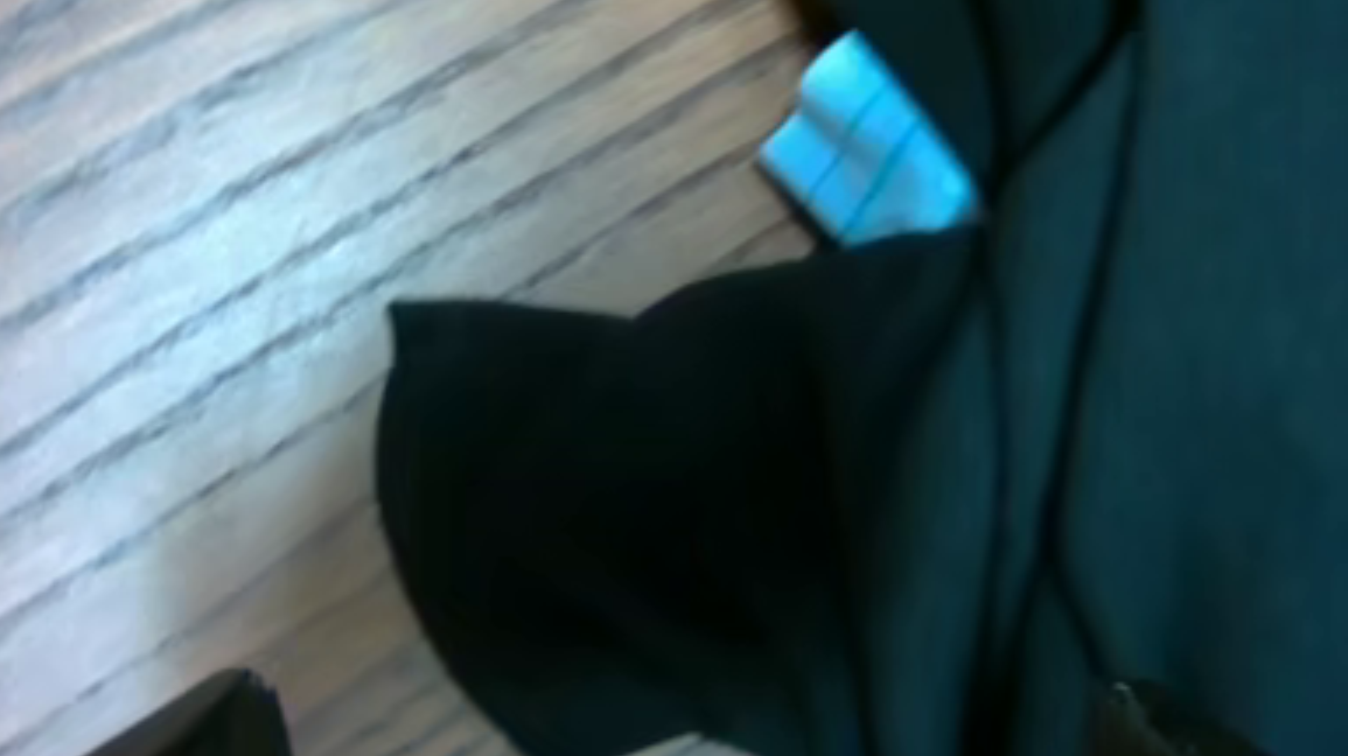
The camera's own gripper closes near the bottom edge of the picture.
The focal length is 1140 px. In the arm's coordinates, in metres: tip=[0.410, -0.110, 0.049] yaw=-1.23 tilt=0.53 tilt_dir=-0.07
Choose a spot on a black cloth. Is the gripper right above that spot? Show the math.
Black cloth: at (1307, 432)
Where the gripper would land: (598, 625)
Offset right in the picture ≈ 0.085 m
Offset up in the picture ≈ 0.024 m
Picture right, in the arm's axes = (cos(yaw), sin(yaw)) = (cos(-1.23), sin(-1.23)) = (0.334, -0.942)
Picture up, in the arm's axes = (-sin(yaw), cos(yaw)) = (0.942, 0.334)
Move = offset right · picture right + offset up · picture up = 0.085 · (0.334, -0.942) + 0.024 · (0.942, 0.334) = (0.051, -0.072) m
Target = tip + move = (0.410, -0.110) + (0.051, -0.072) = (0.461, -0.182) m
Distance to move = √(0.051² + (-0.072)²) = 0.088 m
Lined up (within 0.02 m)? 0.088 ≥ 0.02, so no
